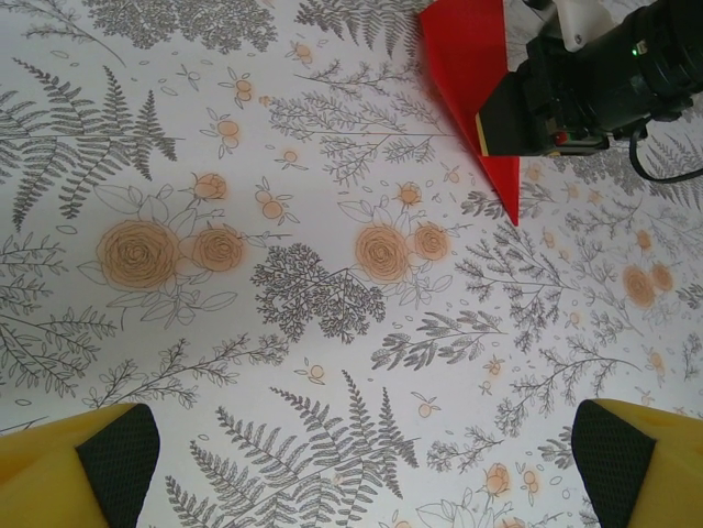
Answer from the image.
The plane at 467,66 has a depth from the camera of 36.0 centimetres.
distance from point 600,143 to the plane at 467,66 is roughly 13.2 centimetres
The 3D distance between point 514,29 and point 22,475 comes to 51.7 centimetres.
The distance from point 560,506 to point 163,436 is 25.4 centimetres.
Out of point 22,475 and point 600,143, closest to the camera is point 22,475.
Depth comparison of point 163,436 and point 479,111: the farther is point 479,111.
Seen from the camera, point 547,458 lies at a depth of 28.9 centimetres.
